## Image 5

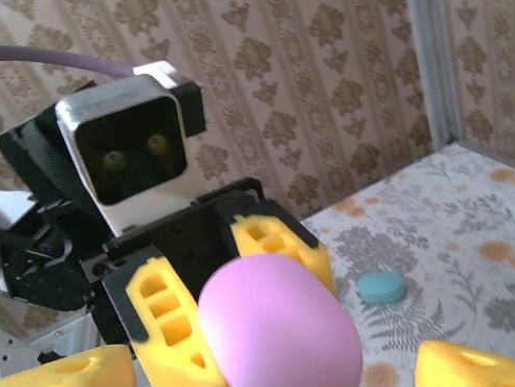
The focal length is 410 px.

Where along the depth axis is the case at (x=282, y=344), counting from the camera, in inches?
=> 4.5
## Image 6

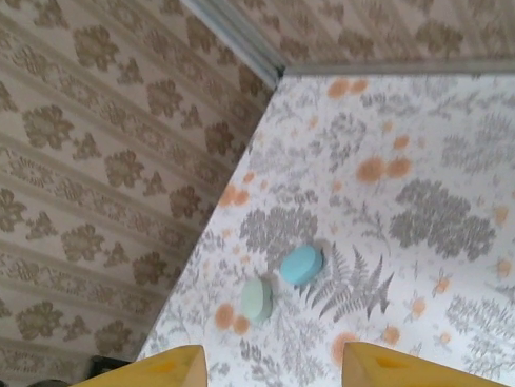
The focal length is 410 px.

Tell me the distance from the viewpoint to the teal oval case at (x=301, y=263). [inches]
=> 21.2
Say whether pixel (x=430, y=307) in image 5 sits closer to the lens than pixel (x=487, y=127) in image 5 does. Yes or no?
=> Yes
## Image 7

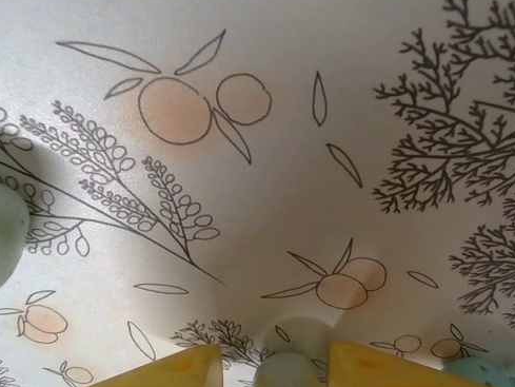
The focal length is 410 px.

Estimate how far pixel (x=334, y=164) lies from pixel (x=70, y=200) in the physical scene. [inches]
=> 1.9
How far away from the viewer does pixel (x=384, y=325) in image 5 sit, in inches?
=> 19.9
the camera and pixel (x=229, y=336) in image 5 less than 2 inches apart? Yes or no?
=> No
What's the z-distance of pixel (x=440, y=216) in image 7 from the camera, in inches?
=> 2.8
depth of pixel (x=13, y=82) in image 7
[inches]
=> 2.5
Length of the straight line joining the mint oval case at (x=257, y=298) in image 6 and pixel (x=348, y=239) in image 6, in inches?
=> 5.9
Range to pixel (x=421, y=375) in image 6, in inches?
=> 2.8
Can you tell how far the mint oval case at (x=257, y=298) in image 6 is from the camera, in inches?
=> 22.3
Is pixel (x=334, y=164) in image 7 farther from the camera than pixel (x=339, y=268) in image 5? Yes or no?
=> No
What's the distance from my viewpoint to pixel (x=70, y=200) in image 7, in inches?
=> 2.9
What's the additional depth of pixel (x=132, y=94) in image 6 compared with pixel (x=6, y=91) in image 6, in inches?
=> 4.4
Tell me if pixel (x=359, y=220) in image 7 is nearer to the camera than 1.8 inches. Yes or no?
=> No
